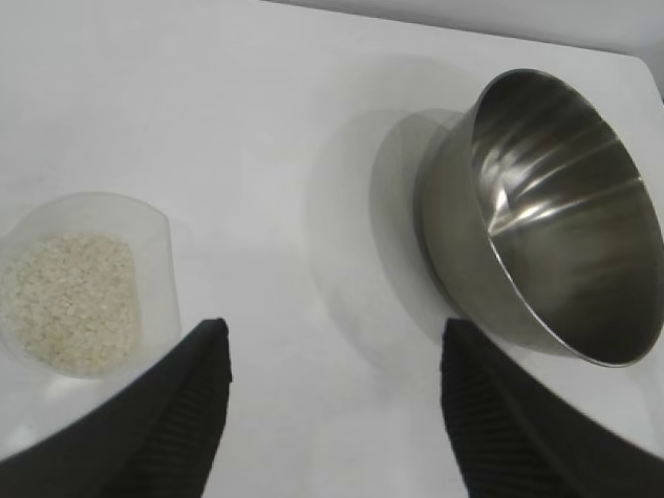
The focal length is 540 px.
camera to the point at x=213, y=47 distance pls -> 35.3 cm.
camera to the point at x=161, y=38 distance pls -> 33.3 cm.
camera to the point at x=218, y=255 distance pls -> 31.7 cm.
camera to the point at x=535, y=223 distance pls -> 44.8 cm.
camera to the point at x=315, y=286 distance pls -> 34.7 cm.
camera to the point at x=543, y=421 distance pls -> 8.1 cm.
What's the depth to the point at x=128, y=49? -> 31.9 cm.
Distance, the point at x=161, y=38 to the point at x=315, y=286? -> 18.1 cm.
